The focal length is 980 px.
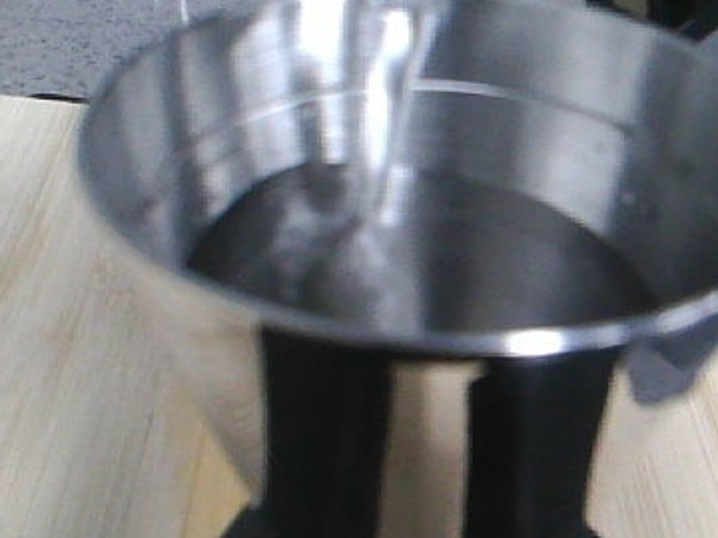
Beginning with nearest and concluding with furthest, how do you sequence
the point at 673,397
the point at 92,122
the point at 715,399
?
the point at 673,397 < the point at 92,122 < the point at 715,399

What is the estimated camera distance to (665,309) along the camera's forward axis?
10.4 cm

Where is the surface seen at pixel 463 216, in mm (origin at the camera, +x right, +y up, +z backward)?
(13, 7, -123)

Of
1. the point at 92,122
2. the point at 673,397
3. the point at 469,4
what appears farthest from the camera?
the point at 469,4

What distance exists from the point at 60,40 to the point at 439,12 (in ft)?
0.876

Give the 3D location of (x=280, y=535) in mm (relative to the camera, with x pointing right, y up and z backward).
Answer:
(-6, -21, -80)

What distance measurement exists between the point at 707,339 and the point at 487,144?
0.051 metres

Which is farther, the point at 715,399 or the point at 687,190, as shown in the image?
the point at 715,399

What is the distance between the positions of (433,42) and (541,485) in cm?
6.3

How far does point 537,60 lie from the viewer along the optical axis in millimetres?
114

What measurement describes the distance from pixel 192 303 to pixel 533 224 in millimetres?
67

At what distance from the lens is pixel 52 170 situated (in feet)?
0.848

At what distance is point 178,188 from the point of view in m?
0.107

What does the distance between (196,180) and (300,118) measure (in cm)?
1.6

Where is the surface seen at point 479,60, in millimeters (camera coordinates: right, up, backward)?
(14, 25, -117)

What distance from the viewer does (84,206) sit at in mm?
249

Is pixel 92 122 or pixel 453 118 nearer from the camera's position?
pixel 92 122

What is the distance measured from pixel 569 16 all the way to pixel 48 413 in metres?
0.136

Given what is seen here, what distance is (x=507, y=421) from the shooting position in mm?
62

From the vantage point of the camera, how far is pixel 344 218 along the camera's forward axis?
122mm

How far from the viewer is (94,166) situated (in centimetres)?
9.1

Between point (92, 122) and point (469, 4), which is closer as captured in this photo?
point (92, 122)

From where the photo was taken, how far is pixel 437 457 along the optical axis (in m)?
0.064
